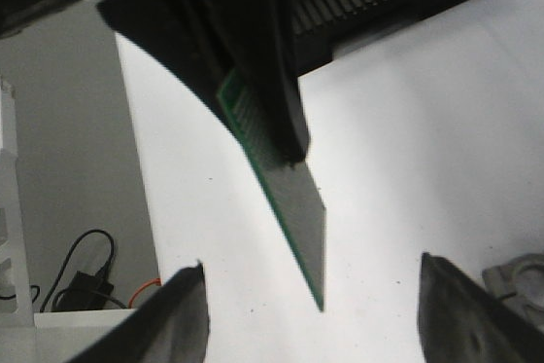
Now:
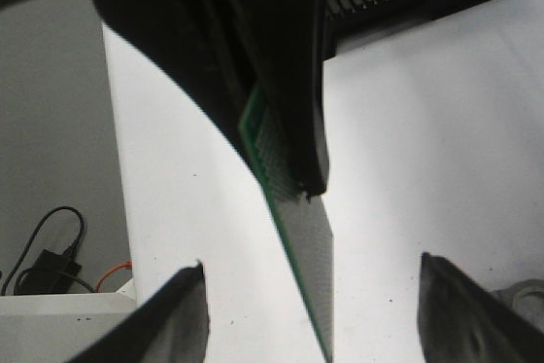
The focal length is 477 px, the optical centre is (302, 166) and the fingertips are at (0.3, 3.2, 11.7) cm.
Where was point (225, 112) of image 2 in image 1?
[207, 88]
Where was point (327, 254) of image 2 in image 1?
[319, 223]
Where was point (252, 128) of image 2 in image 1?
[229, 99]
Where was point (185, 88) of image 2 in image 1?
[175, 73]
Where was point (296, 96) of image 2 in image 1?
[268, 72]
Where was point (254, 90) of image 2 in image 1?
[231, 71]
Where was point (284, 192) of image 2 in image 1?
[268, 160]
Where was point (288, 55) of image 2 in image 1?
[256, 37]
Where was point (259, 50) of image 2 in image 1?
[232, 34]
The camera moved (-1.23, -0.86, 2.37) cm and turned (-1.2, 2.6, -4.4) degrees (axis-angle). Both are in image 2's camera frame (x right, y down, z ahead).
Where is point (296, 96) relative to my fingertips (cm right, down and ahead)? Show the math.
In image 1: (268, 72)
Lens distortion: small
Without the rotation = (268, 72) rotated by (1.2, -2.6, 4.4) degrees = (254, 58)
Parallax in x = 254 - 296 = -42 px
Pixels from centre = 254 - 302 = -48 px
Depth = (focal length × move right - pixels from centre × move ahead) / parallax = (477 × (-1.23) - (-48) × 2.37) / (-42) = (-586.71 - (-113.76)) / (-42) = -472.95 / (-42) = 11.3 cm
Right of the camera = (x - centre x) × depth / focal length = (296 - 302) × 11.3 / 477 = -0.1 cm
Down from the camera = (y - centre y) × depth / focal length = (96 - 166) × 11.3 / 477 = -1.7 cm
Offset = (right, down, depth) - fingertips = (-0.1, -1.7, 11.3) - (0.3, 3.2, 11.7) = (-0.4, -4.9, -0.4) cm
Would closing now pinch that exact spot? no
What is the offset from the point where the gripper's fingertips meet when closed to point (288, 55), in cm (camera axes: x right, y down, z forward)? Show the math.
In image 1: (256, 37)
Lens distortion: small
Without the rotation = (256, 37) rotated by (1.2, -2.6, 4.4) degrees = (244, 22)
Parallax in x = 244 - 288 = -44 px
Pixels from centre = 244 - 302 = -58 px
Depth = (focal length × move right - pixels from centre × move ahead) / parallax = (477 × (-1.23) - (-58) × 2.37) / (-44) = (-586.71 - (-137.46)) / (-44) = -449.25 / (-44) = 10.2 cm
Right of the camera = (x - centre x) × depth / focal length = (288 - 302) × 10.2 / 477 = -0.3 cm
Down from the camera = (y - centre y) × depth / focal length = (55 - 166) × 10.2 / 477 = -2.4 cm
Offset = (right, down, depth) - fingertips = (-0.3, -2.4, 10.2) - (0.3, 3.2, 11.7) = (-0.6, -5.6, -1.5) cm
Would closing now pinch that exact spot? no
